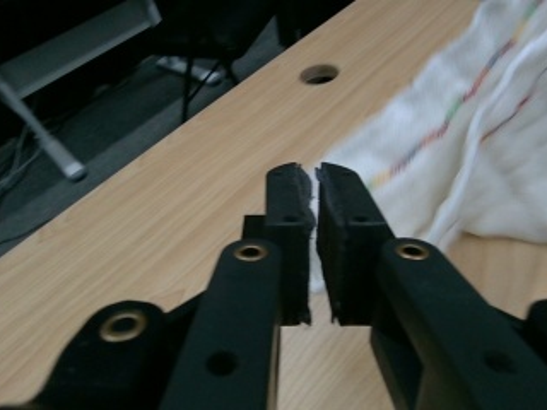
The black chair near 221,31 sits 117 cm from the camera.
